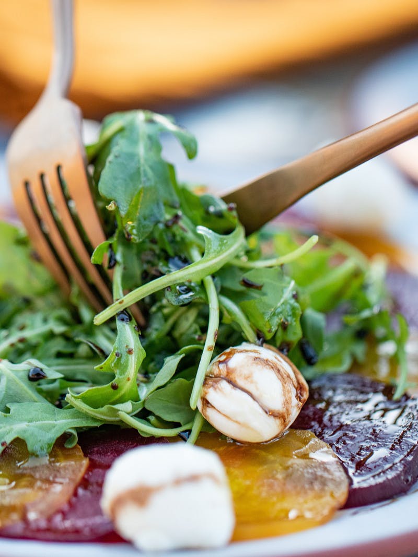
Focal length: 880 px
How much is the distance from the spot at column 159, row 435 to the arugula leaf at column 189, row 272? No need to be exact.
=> About 45 mm.
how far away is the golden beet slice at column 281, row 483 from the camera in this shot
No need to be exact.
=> About 217 mm.
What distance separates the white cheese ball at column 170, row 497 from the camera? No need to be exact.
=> About 187 mm.
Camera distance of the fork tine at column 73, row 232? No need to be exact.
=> About 278 mm.
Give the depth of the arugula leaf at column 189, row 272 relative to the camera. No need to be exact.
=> About 243 mm.
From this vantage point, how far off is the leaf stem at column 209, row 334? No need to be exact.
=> About 239 mm.
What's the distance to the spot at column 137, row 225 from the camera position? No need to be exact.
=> About 255 mm.
